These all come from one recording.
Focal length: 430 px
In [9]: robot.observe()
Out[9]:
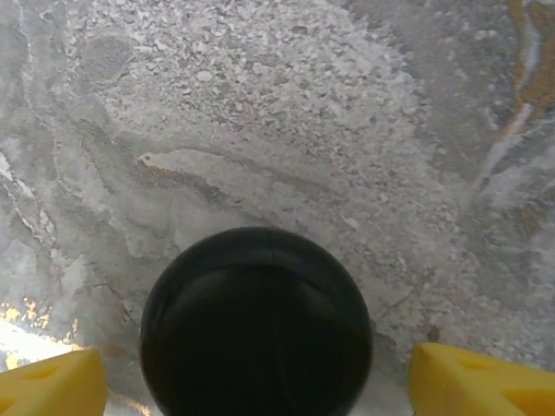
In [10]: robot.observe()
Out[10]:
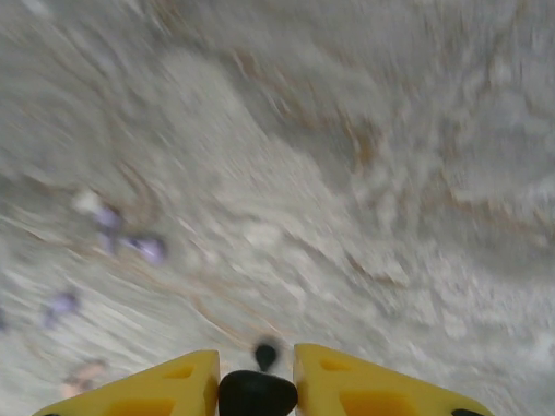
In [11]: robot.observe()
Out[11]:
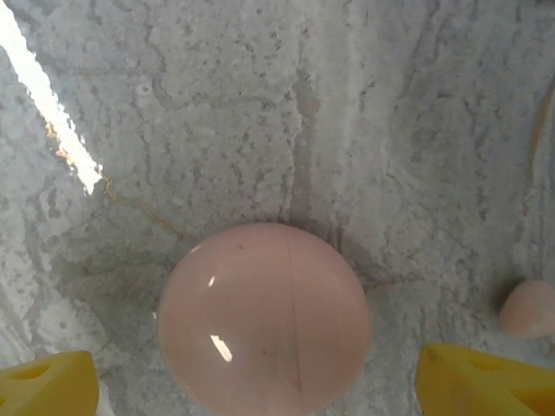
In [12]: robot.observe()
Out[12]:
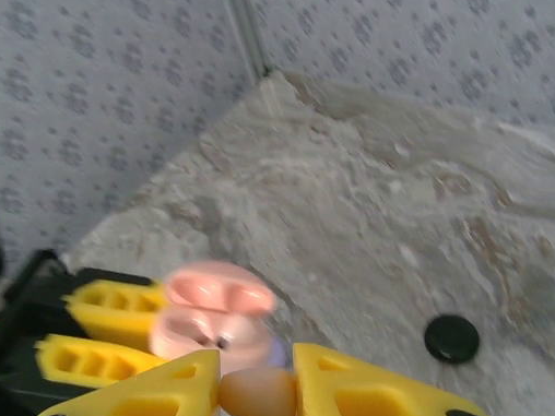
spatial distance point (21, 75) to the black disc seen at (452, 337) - 633 mm
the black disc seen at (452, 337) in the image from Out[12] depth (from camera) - 410 mm
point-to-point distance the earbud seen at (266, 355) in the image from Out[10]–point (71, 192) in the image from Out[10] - 184 mm
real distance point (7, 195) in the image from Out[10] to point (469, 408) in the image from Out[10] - 351 mm
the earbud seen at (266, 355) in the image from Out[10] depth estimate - 264 mm
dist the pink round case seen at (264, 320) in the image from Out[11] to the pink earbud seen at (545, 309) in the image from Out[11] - 70 mm
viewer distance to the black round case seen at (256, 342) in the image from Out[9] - 81 mm
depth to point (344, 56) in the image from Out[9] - 98 mm
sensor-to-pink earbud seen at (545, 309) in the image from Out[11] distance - 109 mm
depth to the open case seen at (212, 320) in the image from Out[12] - 175 mm
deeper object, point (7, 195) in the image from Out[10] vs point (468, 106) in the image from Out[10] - Point (7, 195) in the image from Out[10]
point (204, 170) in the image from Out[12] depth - 702 mm
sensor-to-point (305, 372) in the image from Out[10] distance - 78 mm
